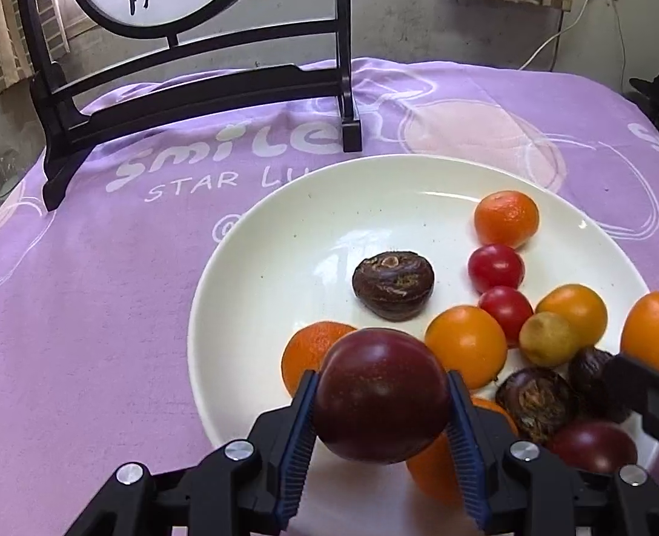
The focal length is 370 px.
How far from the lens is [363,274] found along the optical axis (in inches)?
7.54

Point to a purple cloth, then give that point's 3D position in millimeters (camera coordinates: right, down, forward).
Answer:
(102, 314), at (-155, 28, 217)

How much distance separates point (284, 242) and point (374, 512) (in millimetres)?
156

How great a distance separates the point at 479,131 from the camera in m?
0.318

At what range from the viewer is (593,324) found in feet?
0.490

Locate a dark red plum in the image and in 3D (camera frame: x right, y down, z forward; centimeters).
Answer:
(382, 396), at (1.3, 3.2, 8.7)

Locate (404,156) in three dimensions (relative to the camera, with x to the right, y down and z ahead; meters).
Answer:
(0.052, -0.079, 0.251)

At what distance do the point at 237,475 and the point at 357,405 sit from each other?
0.034m

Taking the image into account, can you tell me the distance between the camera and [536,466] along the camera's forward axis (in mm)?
62

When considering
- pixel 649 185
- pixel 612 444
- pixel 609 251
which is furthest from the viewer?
pixel 649 185

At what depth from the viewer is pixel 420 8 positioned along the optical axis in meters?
0.774

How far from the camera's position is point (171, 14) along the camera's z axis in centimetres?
27.5

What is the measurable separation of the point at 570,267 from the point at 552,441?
0.438 ft

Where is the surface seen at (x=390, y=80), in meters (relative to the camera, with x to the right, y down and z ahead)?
(0.069, -0.231, 0.412)

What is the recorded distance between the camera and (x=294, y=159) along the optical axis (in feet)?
1.009

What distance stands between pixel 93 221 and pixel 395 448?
1.031 ft

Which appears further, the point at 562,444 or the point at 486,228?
the point at 486,228

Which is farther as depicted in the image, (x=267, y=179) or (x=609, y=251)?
(x=267, y=179)

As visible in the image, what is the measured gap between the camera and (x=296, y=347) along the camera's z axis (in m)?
0.147
